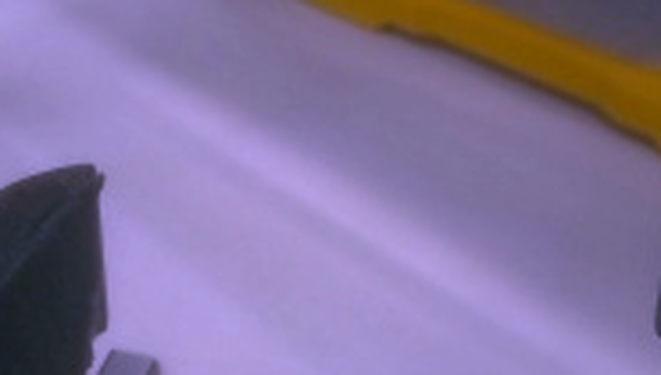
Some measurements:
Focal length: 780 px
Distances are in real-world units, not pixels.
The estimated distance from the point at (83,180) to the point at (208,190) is 18.6 centimetres.
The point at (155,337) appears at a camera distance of 22.8 centimetres.
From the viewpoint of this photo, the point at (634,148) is 28.8 centimetres away.
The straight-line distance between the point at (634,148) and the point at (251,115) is 14.5 centimetres.
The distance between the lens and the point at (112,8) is 37.4 centimetres.
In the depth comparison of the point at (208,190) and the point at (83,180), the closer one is the point at (83,180).
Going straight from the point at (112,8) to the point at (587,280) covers 25.5 centimetres.
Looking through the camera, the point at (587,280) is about 24.2 centimetres away.
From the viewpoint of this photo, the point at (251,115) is 30.6 centimetres away.
